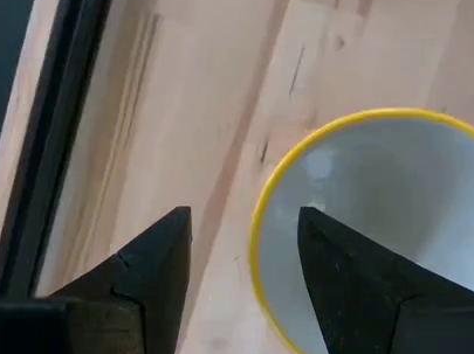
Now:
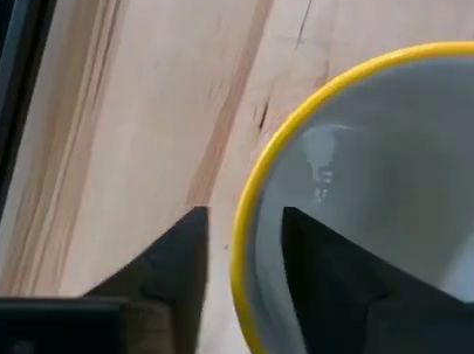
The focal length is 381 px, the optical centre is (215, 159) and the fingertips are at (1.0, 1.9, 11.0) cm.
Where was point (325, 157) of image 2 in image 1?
[323, 170]
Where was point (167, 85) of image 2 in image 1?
[187, 124]
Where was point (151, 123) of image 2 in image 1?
[174, 154]
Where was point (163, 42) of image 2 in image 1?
[183, 88]
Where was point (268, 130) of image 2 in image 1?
[269, 162]
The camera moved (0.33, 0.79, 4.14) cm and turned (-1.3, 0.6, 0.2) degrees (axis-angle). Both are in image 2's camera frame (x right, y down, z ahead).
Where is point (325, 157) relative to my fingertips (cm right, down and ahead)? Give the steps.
Match in image 1: (323, 170)
Lens distortion: small
Corrected for the turn = (323, 170) rotated by (1.3, -0.6, -0.2) degrees = (319, 161)
Shift in x = 319 - 325 = -6 px, too small to triangulate
Depth ≈ 15.3 cm
Right of the camera = (x - centre x) · depth / focal length = (325 - 215) · 15.3 / 381 = 4.4 cm
Down from the camera = (y - centre y) · depth / focal length = (157 - 159) · 15.3 / 381 = -0.1 cm
Offset = (right, down, depth) - fingertips = (4.4, -0.1, 15.3) - (1.0, 1.9, 11.0) = (3.4, -2.0, 4.3) cm
Between the fingers? no
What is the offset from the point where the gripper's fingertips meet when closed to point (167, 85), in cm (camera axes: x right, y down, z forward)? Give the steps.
Match in image 1: (187, 124)
Lens distortion: small
Corrected for the turn = (187, 124) rotated by (1.3, -0.6, -0.2) degrees = (183, 115)
Shift in y = 115 - 85 = 30 px
Pixels from centre = 115 - 159 = -44 px
Depth = (focal length · move down - pixels from centre · move ahead) / shift = (381 · 0.79 - (-44) · 4.14) / 30 = (300.99 - (-182.16)) / 30 = 483.15 / 30 = 16.1 cm
Right of the camera = (x - centre x) · depth / focal length = (167 - 215) · 16.1 / 381 = -2.0 cm
Down from the camera = (y - centre y) · depth / focal length = (85 - 159) · 16.1 / 381 = -3.1 cm
Offset = (right, down, depth) - fingertips = (-2.0, -3.1, 16.1) - (1.0, 1.9, 11.0) = (-3.0, -5.0, 5.1) cm
Between the fingers? no
